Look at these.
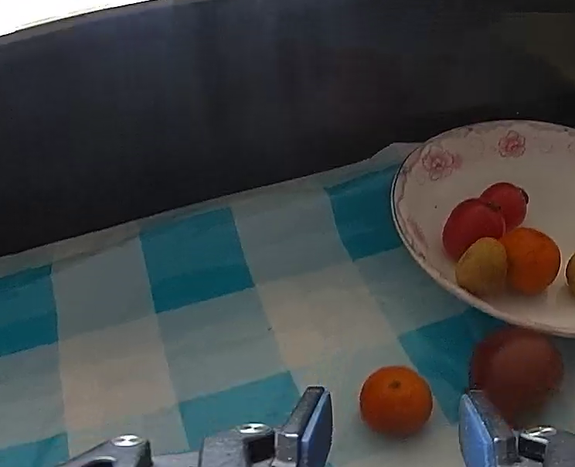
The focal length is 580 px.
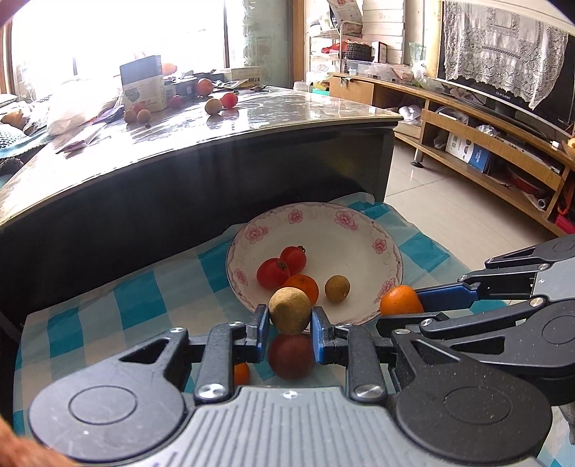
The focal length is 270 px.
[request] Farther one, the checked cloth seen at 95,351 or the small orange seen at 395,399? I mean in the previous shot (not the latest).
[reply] The checked cloth
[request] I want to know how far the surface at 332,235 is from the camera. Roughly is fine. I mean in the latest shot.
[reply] 13 inches
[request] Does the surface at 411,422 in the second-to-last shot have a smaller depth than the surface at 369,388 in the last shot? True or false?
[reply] False
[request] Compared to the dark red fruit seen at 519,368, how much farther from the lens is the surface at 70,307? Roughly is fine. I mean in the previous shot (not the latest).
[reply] 3 inches
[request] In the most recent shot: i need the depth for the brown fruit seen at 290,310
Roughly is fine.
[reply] 6 inches
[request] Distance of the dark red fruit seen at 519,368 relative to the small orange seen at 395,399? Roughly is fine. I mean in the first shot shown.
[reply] 2 inches
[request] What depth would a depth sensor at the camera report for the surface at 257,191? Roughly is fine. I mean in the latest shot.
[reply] 12 inches
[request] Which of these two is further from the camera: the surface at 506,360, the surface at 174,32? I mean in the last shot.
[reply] The surface at 174,32
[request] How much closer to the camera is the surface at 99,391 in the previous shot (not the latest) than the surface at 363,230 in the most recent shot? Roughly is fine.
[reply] 2 inches
